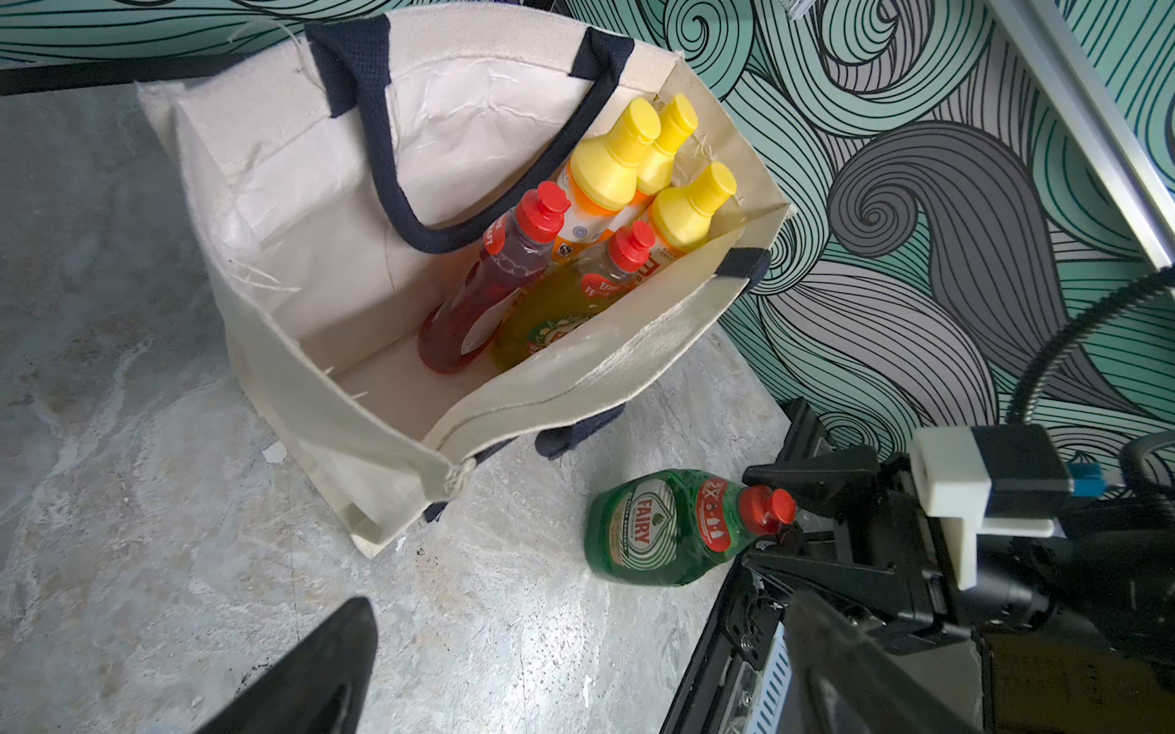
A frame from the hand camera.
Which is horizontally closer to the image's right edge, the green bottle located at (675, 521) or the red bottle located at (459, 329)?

the green bottle

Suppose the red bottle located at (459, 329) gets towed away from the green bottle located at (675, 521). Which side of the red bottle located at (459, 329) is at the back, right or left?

right

